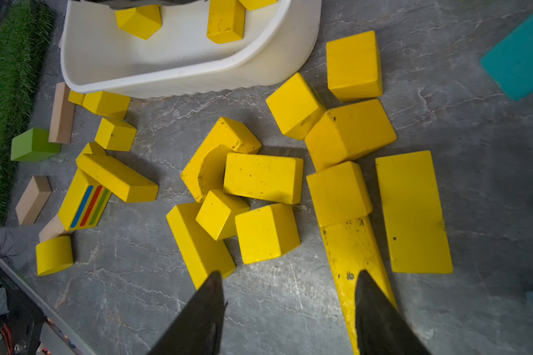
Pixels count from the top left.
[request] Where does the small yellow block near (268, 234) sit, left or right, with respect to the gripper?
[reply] left
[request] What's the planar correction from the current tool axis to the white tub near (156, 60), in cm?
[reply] 14.2 cm left; 3.8 cm up
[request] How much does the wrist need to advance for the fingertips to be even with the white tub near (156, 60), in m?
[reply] about 0.219 m
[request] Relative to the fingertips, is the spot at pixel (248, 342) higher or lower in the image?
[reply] lower
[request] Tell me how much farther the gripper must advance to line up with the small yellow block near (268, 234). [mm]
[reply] about 58 mm
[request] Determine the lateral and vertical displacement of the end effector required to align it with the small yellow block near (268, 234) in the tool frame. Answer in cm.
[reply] 1.3 cm left; 3.3 cm down
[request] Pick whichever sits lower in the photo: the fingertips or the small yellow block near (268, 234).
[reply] the fingertips
